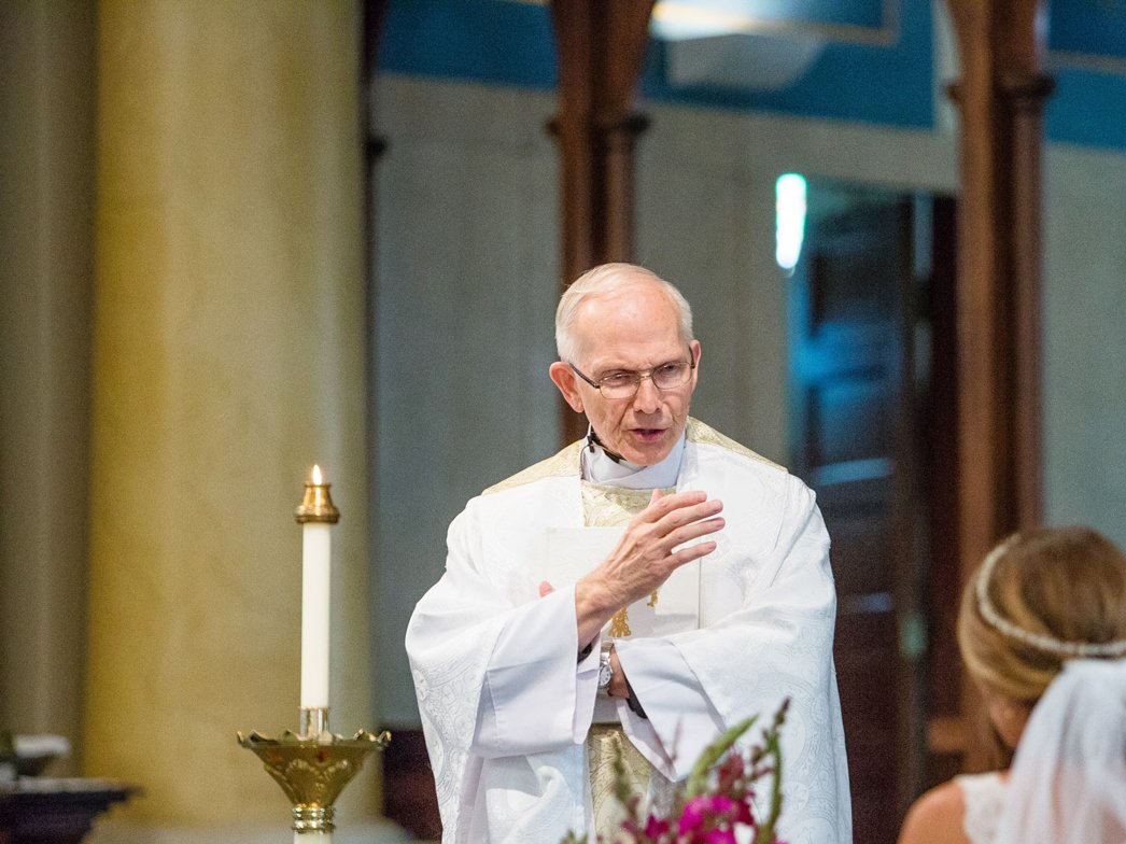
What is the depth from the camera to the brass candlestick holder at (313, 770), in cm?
530.0
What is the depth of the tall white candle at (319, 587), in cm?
536.2
